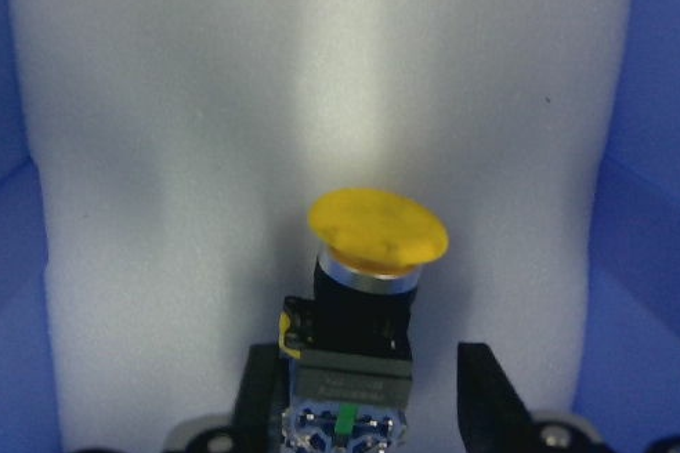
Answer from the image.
Can I get the width of the yellow button? In cm, please. 4.0
I need the actual distance from the foam at (272, 14) to the yellow button at (380, 232), not the on-screen one. In cm, please. 6.8
